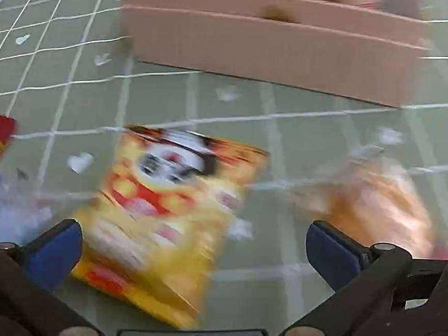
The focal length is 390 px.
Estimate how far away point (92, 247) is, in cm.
16.8
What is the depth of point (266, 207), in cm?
19.9
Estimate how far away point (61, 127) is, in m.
0.257
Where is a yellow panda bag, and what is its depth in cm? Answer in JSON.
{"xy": [170, 213], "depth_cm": 17.7}
